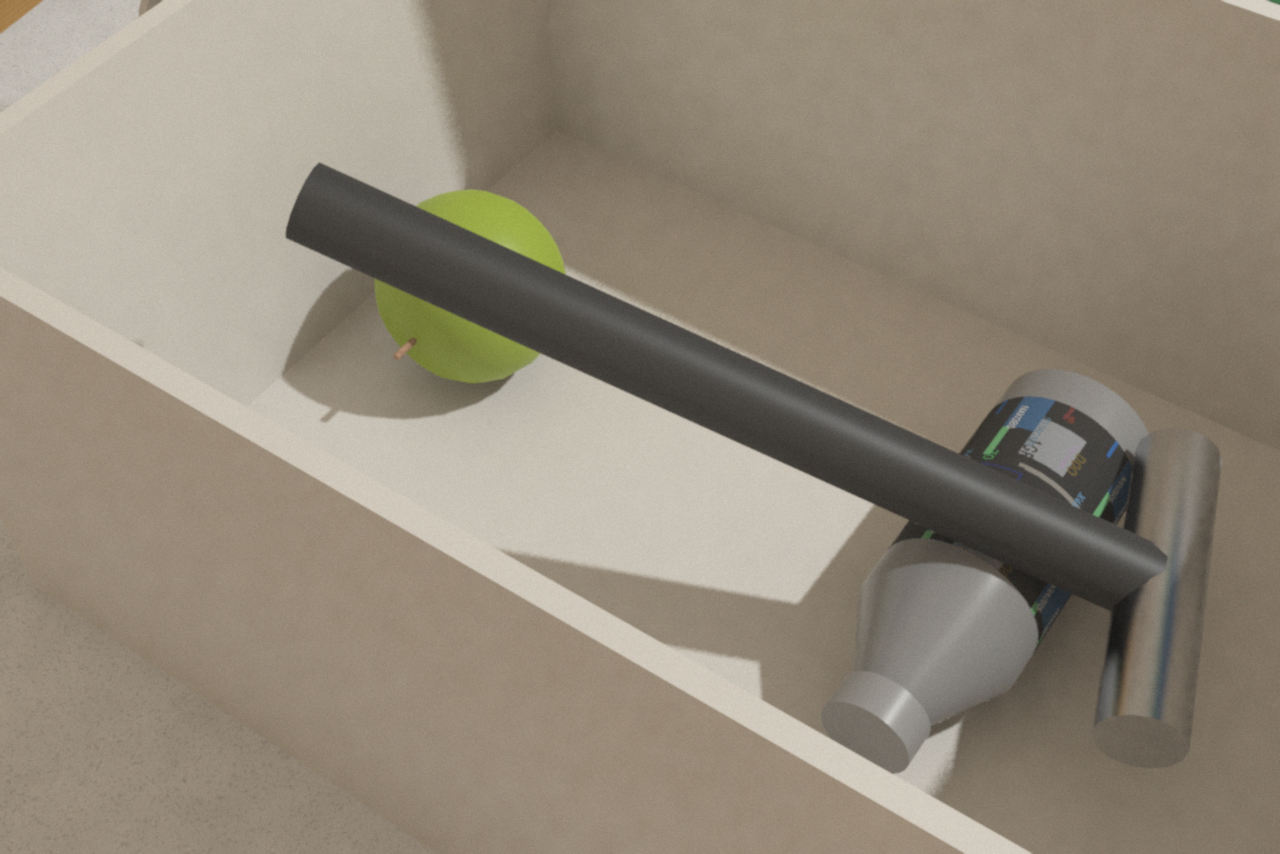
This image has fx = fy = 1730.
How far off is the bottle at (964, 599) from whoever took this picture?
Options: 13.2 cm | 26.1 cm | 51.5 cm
51.5 cm
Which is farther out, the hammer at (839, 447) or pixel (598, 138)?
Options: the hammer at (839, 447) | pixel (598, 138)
pixel (598, 138)
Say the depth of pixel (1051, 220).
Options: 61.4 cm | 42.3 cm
61.4 cm
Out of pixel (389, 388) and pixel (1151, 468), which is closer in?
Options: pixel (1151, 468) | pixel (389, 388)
pixel (1151, 468)
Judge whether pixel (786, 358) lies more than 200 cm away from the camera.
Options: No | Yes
No
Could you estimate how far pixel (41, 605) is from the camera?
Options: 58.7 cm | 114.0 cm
58.7 cm
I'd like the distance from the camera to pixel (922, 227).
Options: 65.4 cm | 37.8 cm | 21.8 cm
65.4 cm
